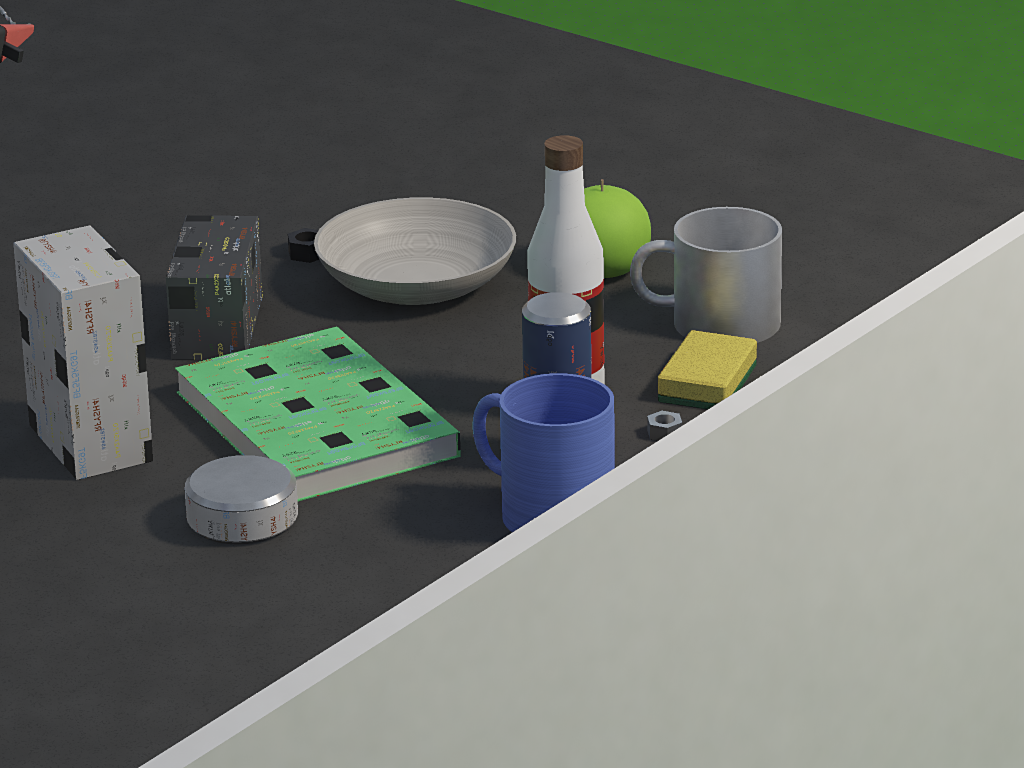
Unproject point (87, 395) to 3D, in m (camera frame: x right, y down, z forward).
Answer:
(-0.328, 0.009, 2.898)

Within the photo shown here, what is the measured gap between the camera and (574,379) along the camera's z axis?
284.9 cm

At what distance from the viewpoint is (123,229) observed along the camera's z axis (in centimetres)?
333.9

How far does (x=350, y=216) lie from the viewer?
3.262 metres

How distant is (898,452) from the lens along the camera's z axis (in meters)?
2.638

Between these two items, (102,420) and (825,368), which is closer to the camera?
(825,368)

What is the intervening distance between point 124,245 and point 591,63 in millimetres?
581

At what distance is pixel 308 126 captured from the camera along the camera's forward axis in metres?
3.537

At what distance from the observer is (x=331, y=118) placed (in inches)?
139.89

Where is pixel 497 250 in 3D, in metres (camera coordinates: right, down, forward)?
(-0.013, -0.115, 3.233)

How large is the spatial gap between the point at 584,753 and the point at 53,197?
1161mm

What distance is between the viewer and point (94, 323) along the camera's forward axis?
9.431ft

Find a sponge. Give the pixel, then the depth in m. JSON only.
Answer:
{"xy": [706, 369], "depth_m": 3.020}

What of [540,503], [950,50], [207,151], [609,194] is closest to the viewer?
[540,503]

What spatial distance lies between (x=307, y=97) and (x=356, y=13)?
0.721 ft

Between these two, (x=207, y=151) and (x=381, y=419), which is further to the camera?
(x=207, y=151)

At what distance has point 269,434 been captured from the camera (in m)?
2.939

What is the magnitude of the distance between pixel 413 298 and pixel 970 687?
615 millimetres

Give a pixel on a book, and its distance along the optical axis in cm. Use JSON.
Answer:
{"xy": [318, 411], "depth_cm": 297.2}
